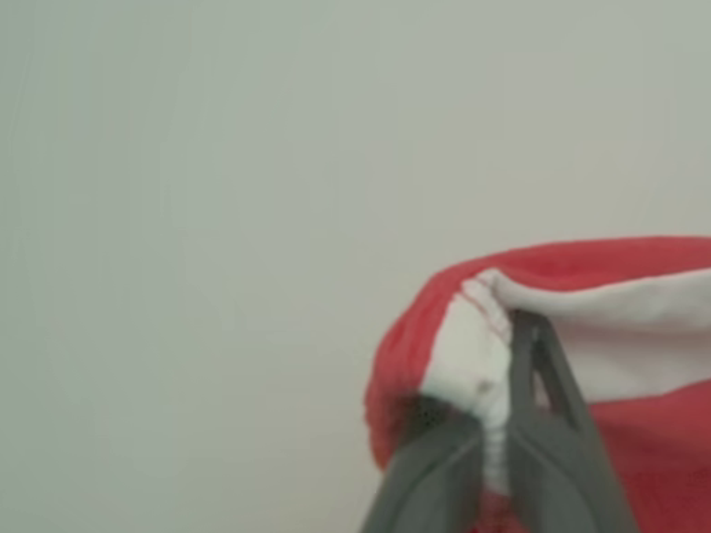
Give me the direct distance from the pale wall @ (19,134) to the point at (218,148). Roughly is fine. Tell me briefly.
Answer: Just about 3 inches.
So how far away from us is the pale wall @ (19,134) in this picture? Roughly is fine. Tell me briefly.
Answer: Approximately 10 inches.
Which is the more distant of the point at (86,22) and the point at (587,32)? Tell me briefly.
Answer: It would be the point at (587,32).
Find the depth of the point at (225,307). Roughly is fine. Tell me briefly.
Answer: Maybe 11 inches.
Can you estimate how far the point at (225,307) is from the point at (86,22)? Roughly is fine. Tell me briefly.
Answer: The distance is about 5 inches.
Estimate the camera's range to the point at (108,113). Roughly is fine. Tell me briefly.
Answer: The depth is 11 inches.
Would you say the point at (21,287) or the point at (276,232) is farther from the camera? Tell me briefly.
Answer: The point at (276,232) is further away.
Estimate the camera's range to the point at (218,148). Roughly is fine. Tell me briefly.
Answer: Maybe 12 inches.
